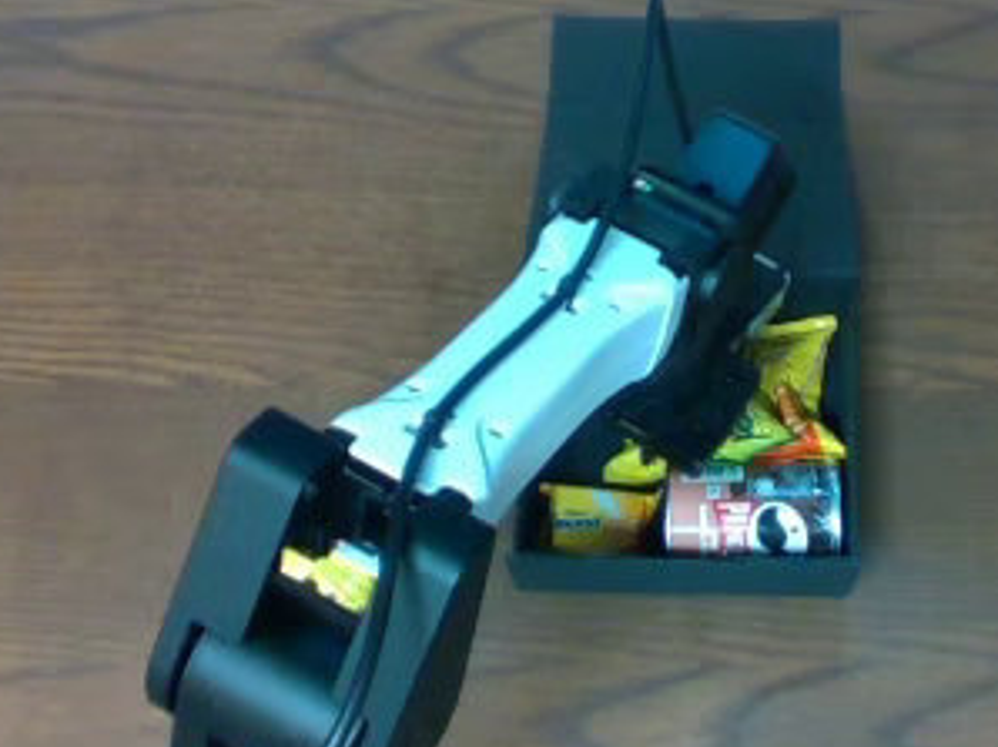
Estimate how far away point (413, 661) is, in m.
0.497
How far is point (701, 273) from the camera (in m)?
0.648
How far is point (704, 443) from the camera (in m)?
0.818
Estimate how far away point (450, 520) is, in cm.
50.0
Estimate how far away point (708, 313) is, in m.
0.664
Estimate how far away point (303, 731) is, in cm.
51.6
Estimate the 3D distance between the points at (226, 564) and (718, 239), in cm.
25.3
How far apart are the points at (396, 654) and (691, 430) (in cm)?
34.6
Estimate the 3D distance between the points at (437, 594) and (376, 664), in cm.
3.4
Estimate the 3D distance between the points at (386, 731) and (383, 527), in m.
0.070
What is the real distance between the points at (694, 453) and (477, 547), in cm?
33.2
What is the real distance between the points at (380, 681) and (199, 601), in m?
0.070
